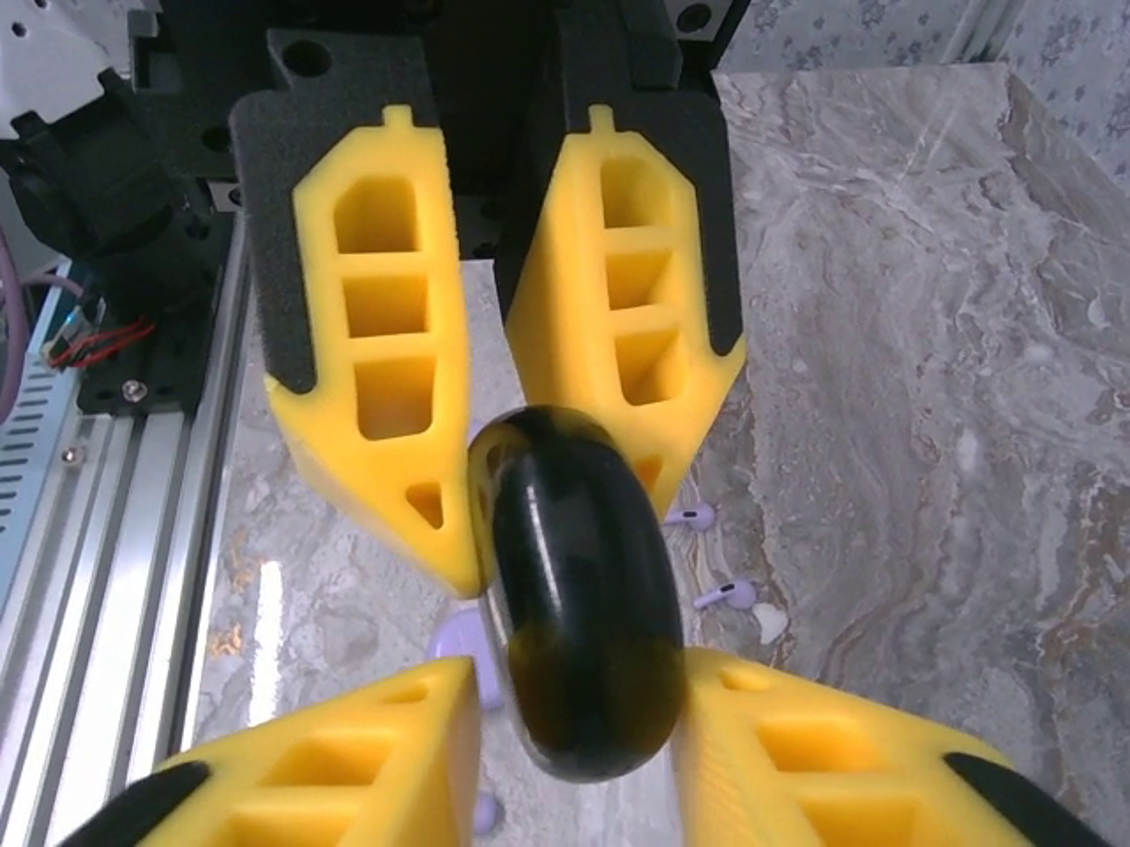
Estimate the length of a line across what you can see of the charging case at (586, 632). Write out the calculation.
True span ≈ 4.5 cm
Opposite edges: (538, 406), (617, 775)
Span in the image = √((617 − 538)² + (775 − 406)²) = 377 px
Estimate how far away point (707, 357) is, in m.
0.101
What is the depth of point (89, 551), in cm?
37.4
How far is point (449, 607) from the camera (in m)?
0.363
